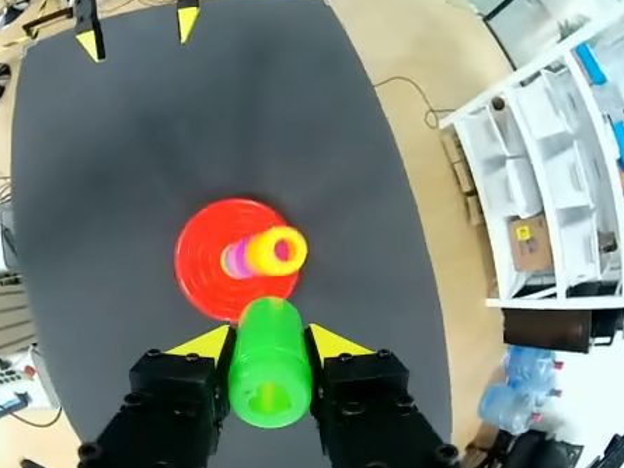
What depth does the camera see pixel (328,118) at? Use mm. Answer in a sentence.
Pixel (328,118) lies at roughly 479 mm from the camera.
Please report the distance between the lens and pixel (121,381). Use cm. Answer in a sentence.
Along the camera's viewing axis, pixel (121,381) is 32.3 cm out.
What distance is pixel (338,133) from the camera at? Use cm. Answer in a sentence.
The z-distance from the camera to pixel (338,133) is 48.1 cm.
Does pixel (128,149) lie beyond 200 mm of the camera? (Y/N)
Y.
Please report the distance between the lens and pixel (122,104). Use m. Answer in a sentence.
In this image, the depth of pixel (122,104) is roughly 0.364 m.
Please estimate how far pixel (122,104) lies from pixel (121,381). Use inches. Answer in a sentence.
Measured in 3D, the distance from pixel (122,104) to pixel (121,381) is 16.8 in.
